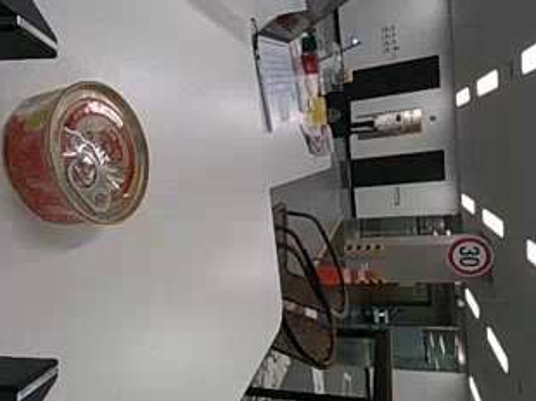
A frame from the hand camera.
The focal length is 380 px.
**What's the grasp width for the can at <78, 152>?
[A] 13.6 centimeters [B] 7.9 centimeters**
[B] 7.9 centimeters

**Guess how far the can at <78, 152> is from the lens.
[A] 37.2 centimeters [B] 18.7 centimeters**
[B] 18.7 centimeters

